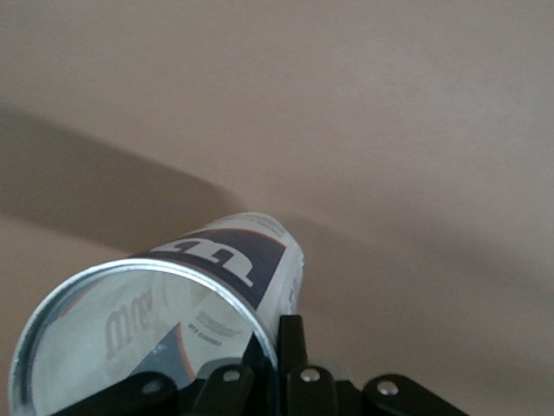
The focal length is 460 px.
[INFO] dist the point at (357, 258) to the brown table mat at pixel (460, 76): 18 cm
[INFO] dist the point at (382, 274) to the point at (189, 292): 25 cm
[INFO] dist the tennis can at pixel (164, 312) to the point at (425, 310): 31 cm
